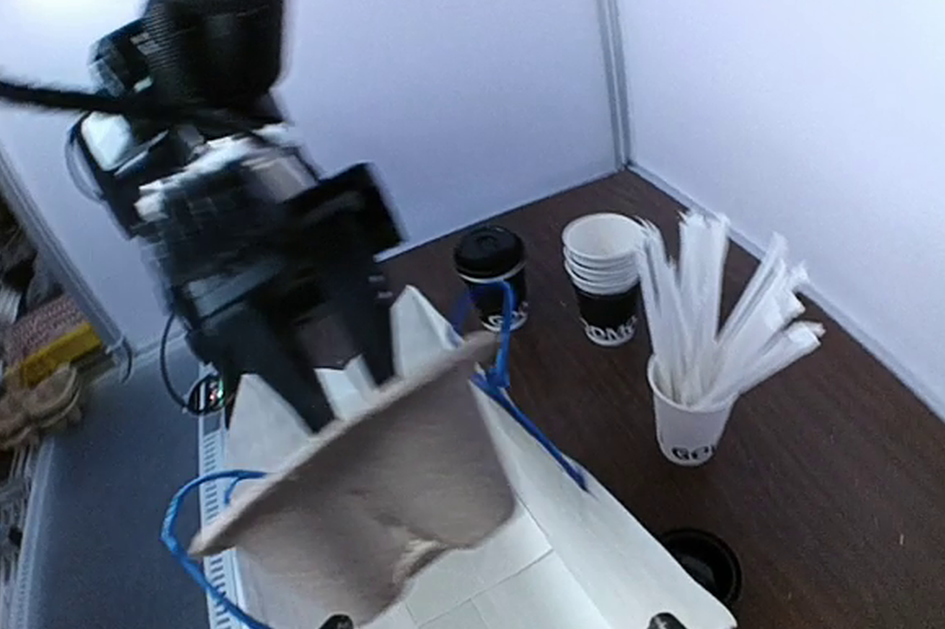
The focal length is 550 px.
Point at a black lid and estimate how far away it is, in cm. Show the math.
Position in the image: (489, 250)
Opposite edges: (455, 252), (523, 252)
Size in pixels = 523 - 455 = 68 px
Physical size ≈ 8.2 cm
Distance = focal length * physical size / size in pixels = 550 * 8.2 / 68 = 66.3 cm
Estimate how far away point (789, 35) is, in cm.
53.1
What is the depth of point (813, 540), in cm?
44.5
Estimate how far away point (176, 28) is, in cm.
15.7
